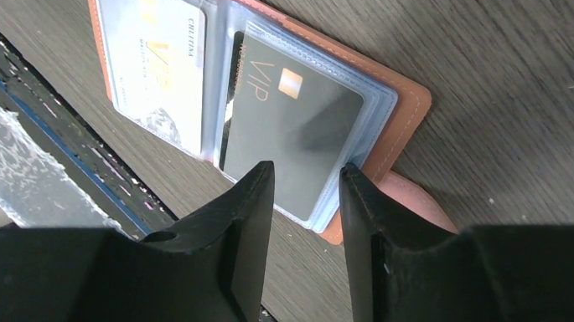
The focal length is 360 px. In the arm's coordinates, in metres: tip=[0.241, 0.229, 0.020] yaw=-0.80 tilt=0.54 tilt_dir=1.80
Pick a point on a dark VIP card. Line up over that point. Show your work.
Dark VIP card: pixel (293, 110)
Spot straight below the gripper: (310, 162)
Error right in the image ~ -0.007 m
Error up in the image ~ 0.025 m
Image right, in the arm's axes = (cos(yaw), sin(yaw)) = (cos(-0.80), sin(-0.80)) = (0.697, -0.717)
Image up, in the arm's axes = (-sin(yaw), cos(yaw)) = (0.717, 0.697)
Move = error right * image right + error up * image up = -0.007 * (0.697, -0.717) + 0.025 * (0.717, 0.697) = (0.013, 0.022) m
Target = tip + move = (0.241, 0.229) + (0.013, 0.022) = (0.254, 0.251) m
Length of the move = sqrt(0.013**2 + 0.022**2) = 0.026 m
Lined up already (within 0.02 m)? 0.026 >= 0.02, so no
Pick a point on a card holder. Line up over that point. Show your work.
Card holder: pixel (386, 120)
Spot straight below the gripper: (310, 162)
Error right in the image ~ 0.029 m
Error up in the image ~ 0.029 m
Image right, in the arm's axes = (cos(yaw), sin(yaw)) = (cos(-0.80), sin(-0.80)) = (0.697, -0.717)
Image up, in the arm's axes = (-sin(yaw), cos(yaw)) = (0.717, 0.697)
Move = error right * image right + error up * image up = 0.029 * (0.697, -0.717) + 0.029 * (0.717, 0.697) = (0.041, -0.001) m
Target = tip + move = (0.241, 0.229) + (0.041, -0.001) = (0.282, 0.228) m
Length of the move = sqrt(0.041**2 + (-0.001)**2) = 0.041 m
Lined up already (within 0.02 m)? 0.041 >= 0.02, so no
